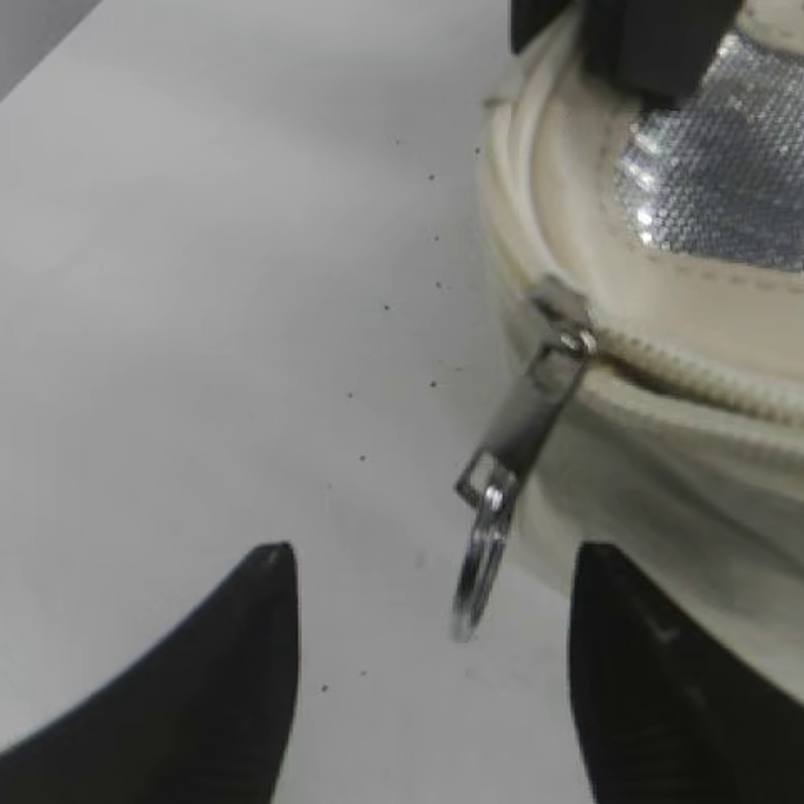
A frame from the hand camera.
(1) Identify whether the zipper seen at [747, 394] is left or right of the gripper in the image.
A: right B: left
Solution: A
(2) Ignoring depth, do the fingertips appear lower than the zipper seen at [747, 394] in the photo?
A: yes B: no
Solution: A
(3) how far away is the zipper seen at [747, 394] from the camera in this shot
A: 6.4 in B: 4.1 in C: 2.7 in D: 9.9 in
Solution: B
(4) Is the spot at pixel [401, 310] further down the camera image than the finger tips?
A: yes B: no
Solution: B
